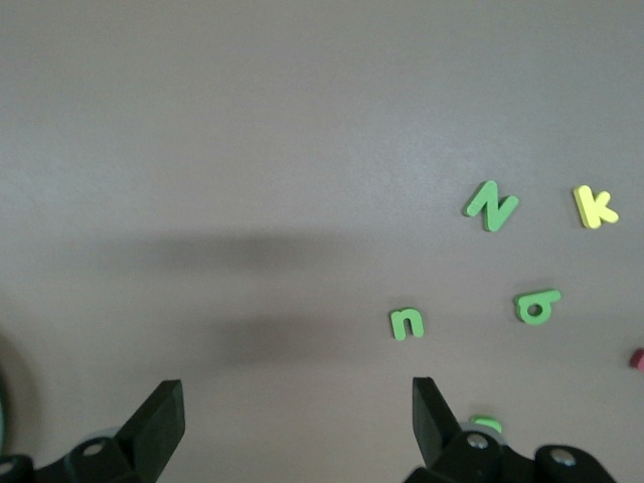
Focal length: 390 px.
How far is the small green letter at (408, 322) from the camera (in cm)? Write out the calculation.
Actual size ≈ 2.4 cm
Opposite edges: (392, 326), (422, 320)
Size in pixels = √((422 − 392)² + (326 − 320)²) = 31 px
Distance from the camera = focal length × actual size ÷ size in pixels = 390 × 2.4 ÷ 31 = 30.2 cm
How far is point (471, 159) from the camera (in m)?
0.30
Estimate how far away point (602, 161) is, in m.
0.30
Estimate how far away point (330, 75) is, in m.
0.30
